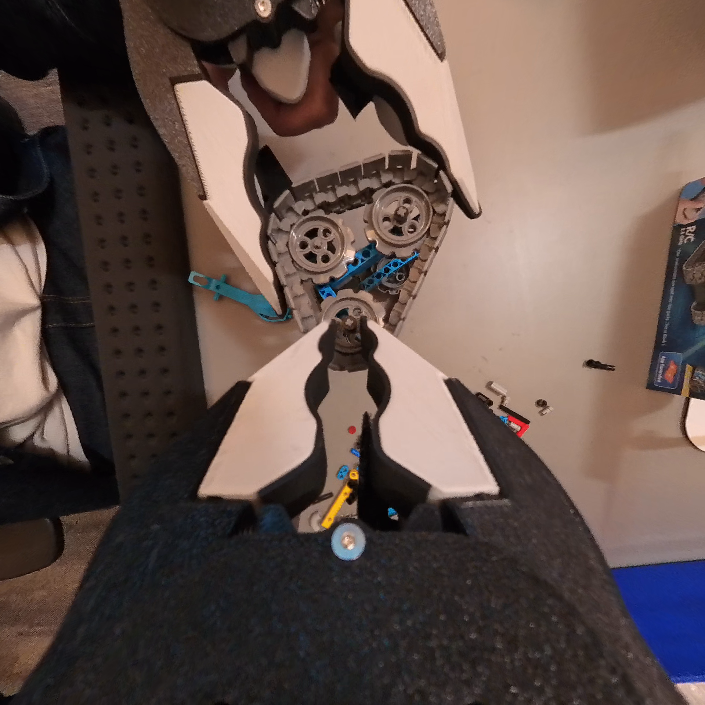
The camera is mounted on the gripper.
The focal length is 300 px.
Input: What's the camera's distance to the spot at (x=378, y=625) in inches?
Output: roughly 1.7 in
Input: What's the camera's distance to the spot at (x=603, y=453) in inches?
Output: roughly 11.3 in
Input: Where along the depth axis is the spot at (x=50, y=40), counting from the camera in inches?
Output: roughly 9.0 in
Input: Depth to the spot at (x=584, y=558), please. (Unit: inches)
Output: roughly 2.1 in
